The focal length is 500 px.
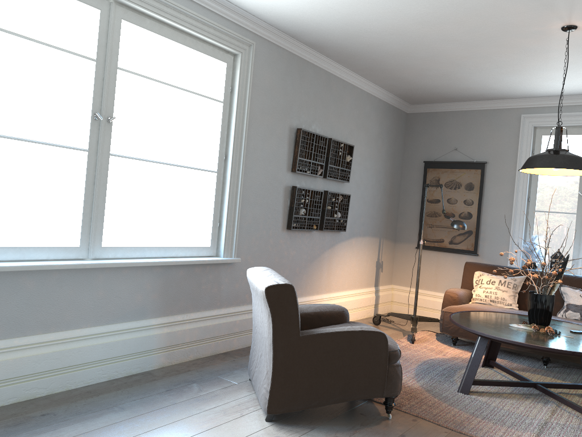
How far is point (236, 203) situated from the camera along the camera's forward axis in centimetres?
414

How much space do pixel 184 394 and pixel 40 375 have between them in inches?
33.0

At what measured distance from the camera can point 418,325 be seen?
597 cm

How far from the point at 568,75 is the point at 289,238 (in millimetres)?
3102

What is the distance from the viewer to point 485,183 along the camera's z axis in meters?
6.08

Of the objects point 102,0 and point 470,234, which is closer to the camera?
point 102,0

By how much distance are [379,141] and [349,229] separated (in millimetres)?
1220

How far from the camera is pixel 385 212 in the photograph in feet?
21.1

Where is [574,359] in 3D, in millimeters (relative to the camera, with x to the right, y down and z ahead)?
(2399, 1224, 4268)

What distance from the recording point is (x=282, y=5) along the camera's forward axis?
3.80 meters

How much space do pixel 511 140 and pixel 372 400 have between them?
12.9ft

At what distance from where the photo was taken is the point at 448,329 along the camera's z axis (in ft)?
16.2

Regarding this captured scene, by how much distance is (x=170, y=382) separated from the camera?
3.34 meters

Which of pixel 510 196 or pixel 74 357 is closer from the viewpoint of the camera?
pixel 74 357

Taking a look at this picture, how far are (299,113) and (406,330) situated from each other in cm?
267

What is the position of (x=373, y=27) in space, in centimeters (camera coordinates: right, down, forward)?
(66, -152, 408)

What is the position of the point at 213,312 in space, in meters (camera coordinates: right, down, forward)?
(-0.62, 0.78, 4.03)

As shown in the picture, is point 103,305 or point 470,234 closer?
point 103,305

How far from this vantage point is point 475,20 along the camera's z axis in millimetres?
3764

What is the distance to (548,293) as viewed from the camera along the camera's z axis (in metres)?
3.73

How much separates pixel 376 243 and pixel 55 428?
4431 millimetres

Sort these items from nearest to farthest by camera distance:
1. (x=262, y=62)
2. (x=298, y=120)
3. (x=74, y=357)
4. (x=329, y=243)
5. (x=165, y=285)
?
1. (x=74, y=357)
2. (x=165, y=285)
3. (x=262, y=62)
4. (x=298, y=120)
5. (x=329, y=243)

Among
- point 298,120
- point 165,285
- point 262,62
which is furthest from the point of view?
point 298,120
